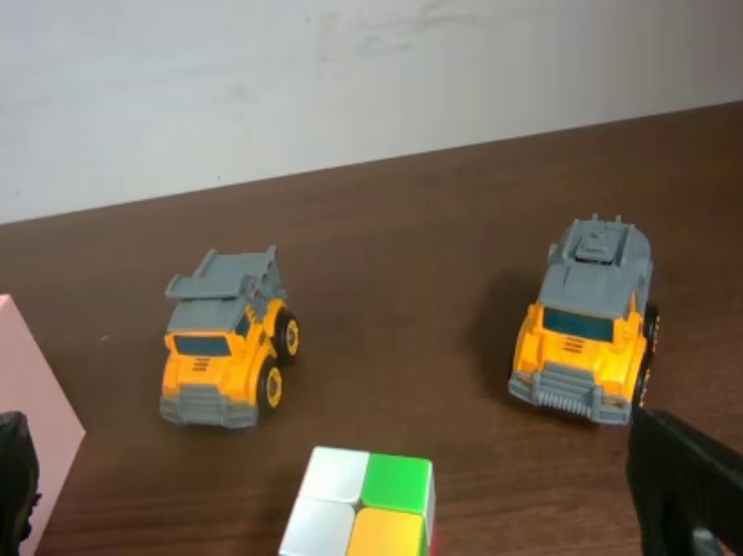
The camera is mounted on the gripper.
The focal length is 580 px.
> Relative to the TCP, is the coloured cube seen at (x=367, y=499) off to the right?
Yes
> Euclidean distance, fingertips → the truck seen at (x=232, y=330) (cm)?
About 21.7 cm
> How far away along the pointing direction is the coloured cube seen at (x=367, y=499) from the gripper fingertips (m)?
About 0.087 m
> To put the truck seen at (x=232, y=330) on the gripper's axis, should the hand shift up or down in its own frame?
Down
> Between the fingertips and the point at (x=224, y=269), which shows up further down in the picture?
The fingertips
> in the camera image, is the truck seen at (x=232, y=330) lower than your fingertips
No
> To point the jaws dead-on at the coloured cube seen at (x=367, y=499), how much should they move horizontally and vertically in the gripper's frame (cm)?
1.9 cm right, 11.3 cm down
